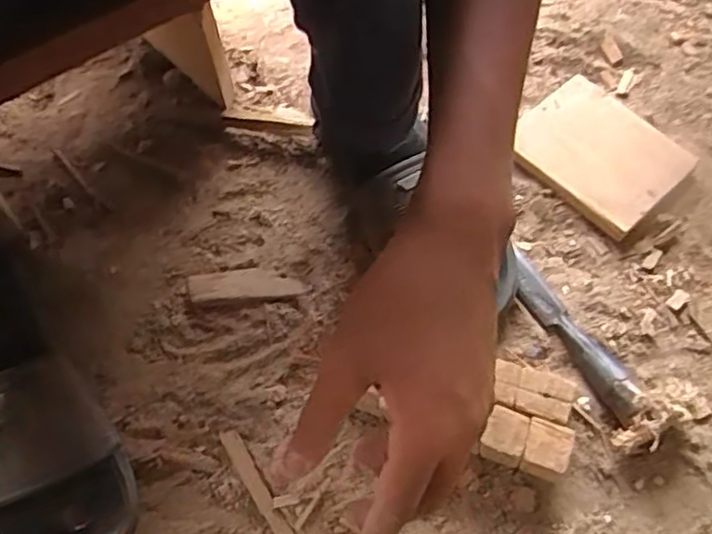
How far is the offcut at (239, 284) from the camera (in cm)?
51.6
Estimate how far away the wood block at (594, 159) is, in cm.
57.8
